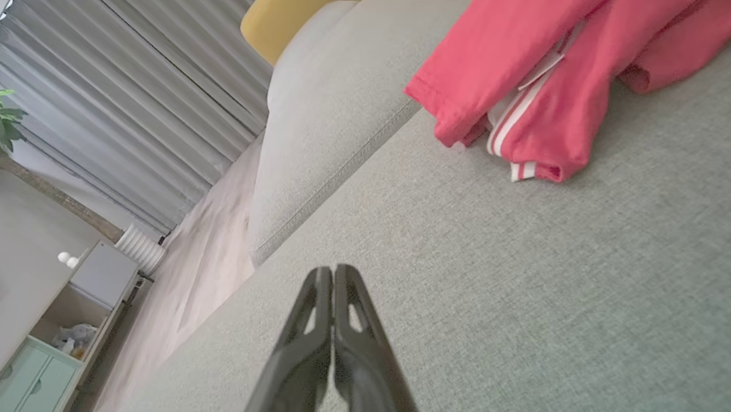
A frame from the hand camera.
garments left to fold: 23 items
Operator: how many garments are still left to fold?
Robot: there are 23 items left to fold.
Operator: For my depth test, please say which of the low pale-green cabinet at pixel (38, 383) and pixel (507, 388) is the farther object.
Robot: the low pale-green cabinet at pixel (38, 383)
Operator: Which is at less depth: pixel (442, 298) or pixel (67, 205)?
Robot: pixel (442, 298)
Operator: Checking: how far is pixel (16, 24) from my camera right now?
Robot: roughly 306 centimeters
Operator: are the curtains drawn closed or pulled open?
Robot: the curtains look drawn closed.
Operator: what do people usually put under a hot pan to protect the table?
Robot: a trivet or heat mat
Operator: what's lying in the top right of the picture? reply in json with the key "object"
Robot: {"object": "piece of clothing"}
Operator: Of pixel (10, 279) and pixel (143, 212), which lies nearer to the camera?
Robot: pixel (10, 279)
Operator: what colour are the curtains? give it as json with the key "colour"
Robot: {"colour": "grey"}
